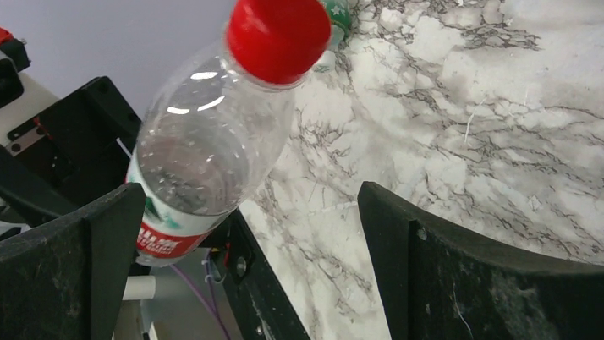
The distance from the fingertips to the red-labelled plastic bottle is 3.2 centimeters.
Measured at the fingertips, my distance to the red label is 9.2 centimeters.
